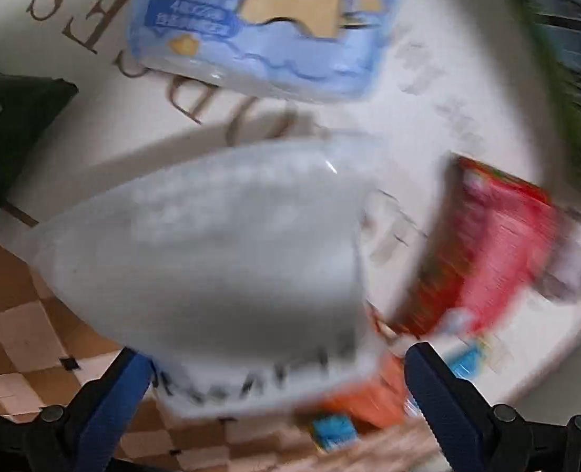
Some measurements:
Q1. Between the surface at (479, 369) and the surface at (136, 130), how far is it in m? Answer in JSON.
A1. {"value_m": 0.341}

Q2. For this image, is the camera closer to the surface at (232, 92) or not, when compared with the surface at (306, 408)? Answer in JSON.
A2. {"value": true}

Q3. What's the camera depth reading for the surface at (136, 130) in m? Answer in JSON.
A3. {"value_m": 0.090}

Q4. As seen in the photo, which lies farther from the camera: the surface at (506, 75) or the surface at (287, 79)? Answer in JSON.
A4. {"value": "surface at (506, 75)"}

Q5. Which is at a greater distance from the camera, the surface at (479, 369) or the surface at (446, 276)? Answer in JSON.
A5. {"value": "surface at (479, 369)"}

